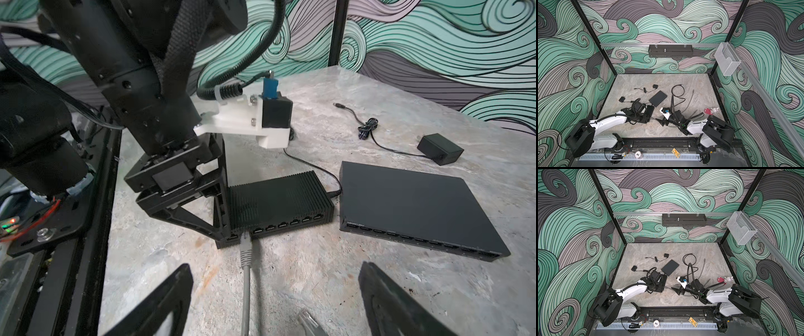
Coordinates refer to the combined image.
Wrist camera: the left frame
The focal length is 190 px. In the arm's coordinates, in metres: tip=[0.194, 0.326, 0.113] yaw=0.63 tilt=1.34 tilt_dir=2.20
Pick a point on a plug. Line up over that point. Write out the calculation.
Plug: pixel (246, 247)
Where the gripper would land: (273, 330)
Error right in the picture ≈ -0.028 m
Error up in the picture ≈ 0.063 m
Picture right, in the arm's axes = (cos(yaw), sin(yaw)) = (cos(0.63), sin(0.63)) = (0.808, 0.589)
Picture up, in the arm's axes = (-sin(yaw), cos(yaw)) = (-0.589, 0.808)
Move = error right · picture right + error up · picture up = -0.028 · (0.808, 0.589) + 0.063 · (-0.589, 0.808) = (-0.060, 0.034) m
Goal = tip + move = (0.194, 0.326) + (-0.060, 0.034) = (0.134, 0.360) m
Distance to move = √((-0.060)² + 0.034²) = 0.069 m
Already lined up (within 0.02 m)? 0.069 ≥ 0.02, so no
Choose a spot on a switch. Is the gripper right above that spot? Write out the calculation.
Switch: pixel (279, 201)
Where the gripper would land: (273, 330)
Error right in the picture ≈ 0.008 m
Error up in the picture ≈ 0.113 m
Picture right, in the arm's axes = (cos(yaw), sin(yaw)) = (cos(0.63), sin(0.63)) = (0.808, 0.589)
Picture up, in the arm's axes = (-sin(yaw), cos(yaw)) = (-0.589, 0.808)
Move = error right · picture right + error up · picture up = 0.008 · (0.808, 0.589) + 0.113 · (-0.589, 0.808) = (-0.060, 0.096) m
Goal = tip + move = (0.194, 0.326) + (-0.060, 0.096) = (0.134, 0.422) m
Distance to move = √((-0.060)² + 0.096²) = 0.113 m
Lined up (within 0.02 m)? 0.113 ≥ 0.02, so no
